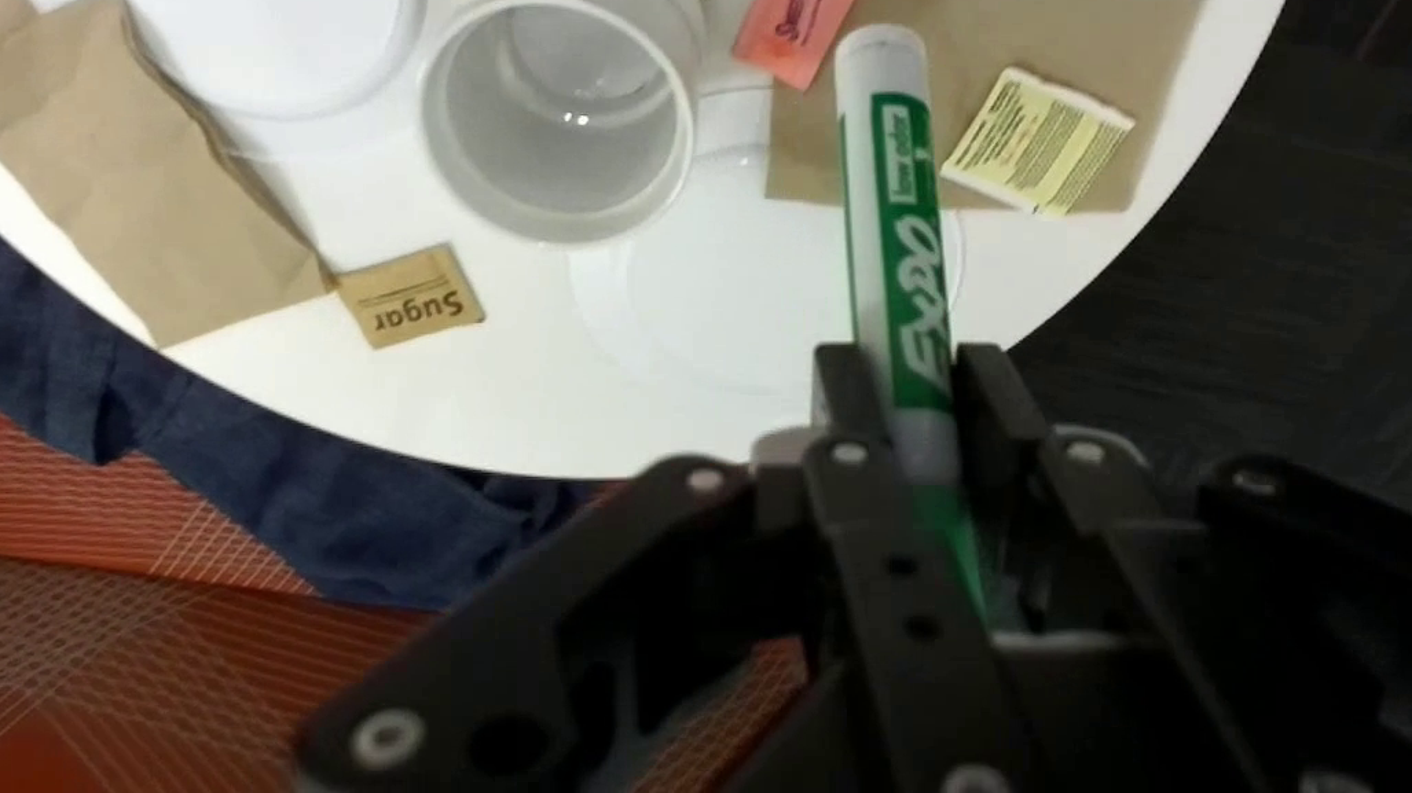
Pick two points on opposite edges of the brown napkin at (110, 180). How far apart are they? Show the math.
Real size ≈ 15.5 cm
Endpoints: (4, 39), (219, 326)
Apparent size = √((219 − 4)² + (326 − 39)²) = 359 px
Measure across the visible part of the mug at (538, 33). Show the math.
Real size ≈ 8.9 cm
Endpoints: (441, 35), (705, 31)
Apparent size = √((705 − 441)² + (35 − 31)²) = 264 px
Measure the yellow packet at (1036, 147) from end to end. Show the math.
Real size ≈ 5.6 cm
Endpoints: (1002, 201), (1074, 90)
Apparent size = √((1074 − 1002)² + (201 − 90)²) = 132 px
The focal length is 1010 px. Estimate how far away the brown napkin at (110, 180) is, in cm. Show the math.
Depth = focal length × real size / apparent size = 1010 × 15.5 / 359 = 43.6 cm
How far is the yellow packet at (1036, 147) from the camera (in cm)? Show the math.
Depth = focal length × real size / apparent size = 1010 × 5.6 / 132 = 42.8 cm
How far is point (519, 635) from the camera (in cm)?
9.4
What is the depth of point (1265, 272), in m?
1.366
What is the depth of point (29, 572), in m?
1.000
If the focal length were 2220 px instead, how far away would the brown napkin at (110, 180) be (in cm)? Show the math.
Depth = focal length × real size / apparent size = 2220 × 15.5 / 359 = 95.8 cm
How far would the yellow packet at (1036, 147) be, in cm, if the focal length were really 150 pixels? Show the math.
Depth = focal length × real size / apparent size = 150 × 5.6 / 132 = 6.4 cm
